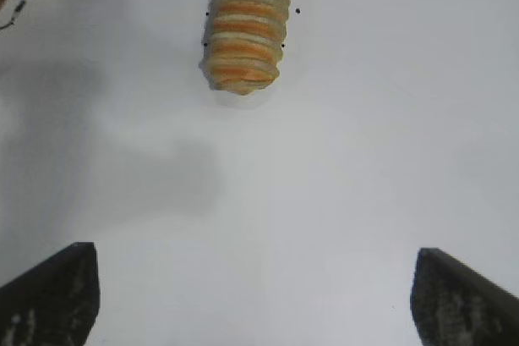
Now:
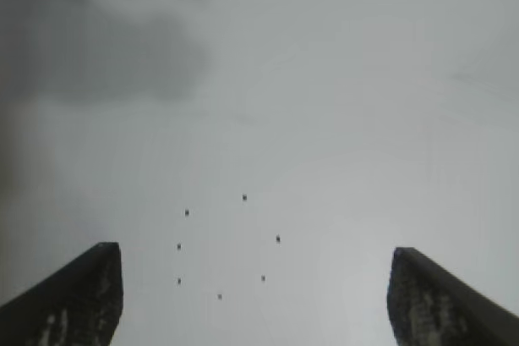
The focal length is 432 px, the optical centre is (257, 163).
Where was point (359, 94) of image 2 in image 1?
[393, 40]
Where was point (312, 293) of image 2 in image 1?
[335, 265]
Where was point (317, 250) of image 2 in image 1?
[341, 215]
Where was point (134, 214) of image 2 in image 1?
[139, 166]
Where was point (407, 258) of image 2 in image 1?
on the gripper
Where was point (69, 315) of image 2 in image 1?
on the gripper
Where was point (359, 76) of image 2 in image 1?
[393, 20]
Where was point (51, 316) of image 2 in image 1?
on the gripper
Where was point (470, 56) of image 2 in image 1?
out of view
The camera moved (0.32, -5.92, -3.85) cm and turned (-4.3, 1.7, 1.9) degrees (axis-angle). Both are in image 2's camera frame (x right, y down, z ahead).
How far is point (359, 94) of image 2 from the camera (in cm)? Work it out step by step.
Same point in image 1: (393, 40)
Lens distortion: small
Corrected for the turn = (393, 40) rotated by (4.3, -1.7, -1.9) degrees = (377, 1)
Parallax in y = 1 - 94 = -93 px
Pixels from centre = 1 - 163 = -162 px
Depth = (focal length * move down - pixels from centre * move ahead) / parallax = (432 * (-5.92) - (-162) * (-3.85)) / (-93) = (-2557.44 - 623.7) / (-93) = -3181.14 / (-93) = 34.2 cm
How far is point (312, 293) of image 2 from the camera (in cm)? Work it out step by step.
Same point in image 1: (335, 265)
Lens distortion: small
Corrected for the turn = (335, 265) rotated by (4.3, -1.7, -1.9) degrees = (324, 229)
Parallax in y = 229 - 293 = -64 px
Pixels from centre = 229 - 163 = 66 px
Depth = (focal length * move down - pixels from centre * move ahead) / parallax = (432 * (-5.92) - 66 * (-3.85)) / (-64) = (-2557.44 - (-254.1)) / (-64) = -2303.34 / (-64) = 36.0 cm
